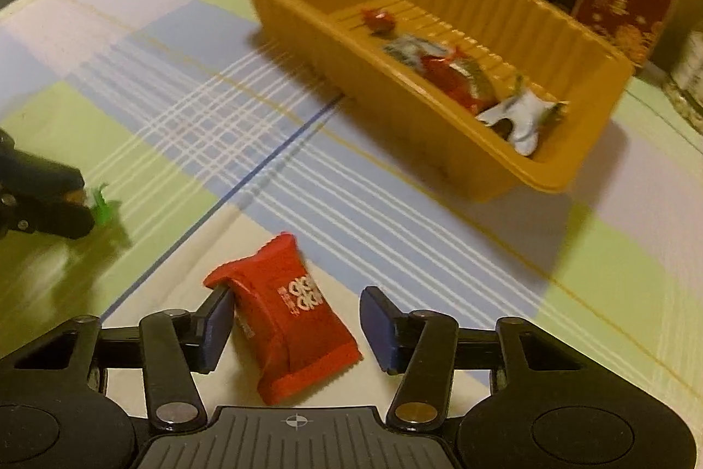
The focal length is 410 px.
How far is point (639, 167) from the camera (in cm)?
25.5
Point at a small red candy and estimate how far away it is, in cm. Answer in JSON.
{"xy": [380, 19], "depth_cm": 31.4}
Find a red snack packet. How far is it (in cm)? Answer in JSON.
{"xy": [298, 340], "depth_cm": 15.5}
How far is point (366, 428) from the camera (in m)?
0.05
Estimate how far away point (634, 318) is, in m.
0.18
